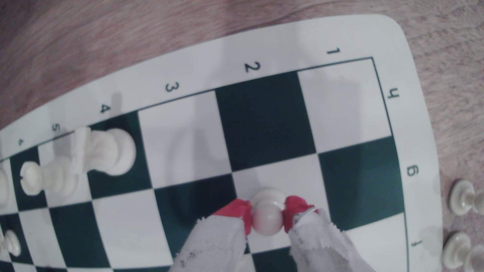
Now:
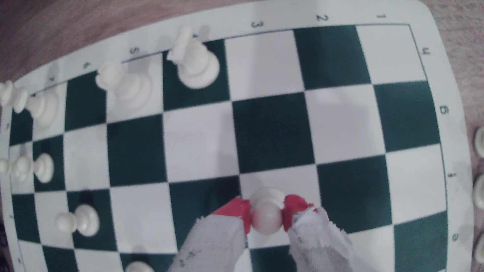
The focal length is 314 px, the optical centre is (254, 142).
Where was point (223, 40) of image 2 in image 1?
[137, 112]
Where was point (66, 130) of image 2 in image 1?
[19, 209]
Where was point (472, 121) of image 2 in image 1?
[448, 174]
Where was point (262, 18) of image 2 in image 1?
[176, 77]
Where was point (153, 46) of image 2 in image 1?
[72, 121]
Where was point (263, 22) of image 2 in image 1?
[178, 83]
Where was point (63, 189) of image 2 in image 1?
[32, 262]
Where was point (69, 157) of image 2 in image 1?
[28, 235]
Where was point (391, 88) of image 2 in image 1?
[342, 154]
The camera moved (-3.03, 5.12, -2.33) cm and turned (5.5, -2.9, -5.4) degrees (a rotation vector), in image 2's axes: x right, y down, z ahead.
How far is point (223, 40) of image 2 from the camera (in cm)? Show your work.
In image 1: (137, 112)
Lens distortion: too large to triangulate
Estimated depth ≈ 16.5 cm
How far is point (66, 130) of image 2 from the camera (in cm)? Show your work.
In image 1: (19, 209)
Lens distortion: too large to triangulate
Estimated depth ≈ 16.7 cm
